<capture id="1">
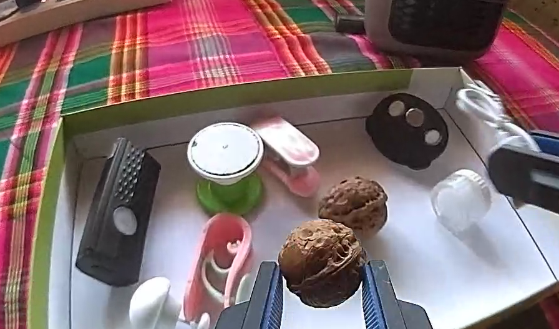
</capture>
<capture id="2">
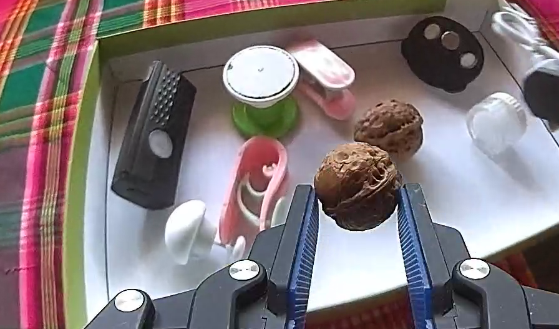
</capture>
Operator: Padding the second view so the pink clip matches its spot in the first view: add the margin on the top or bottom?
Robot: Top
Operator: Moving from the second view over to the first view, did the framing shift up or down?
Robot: Up
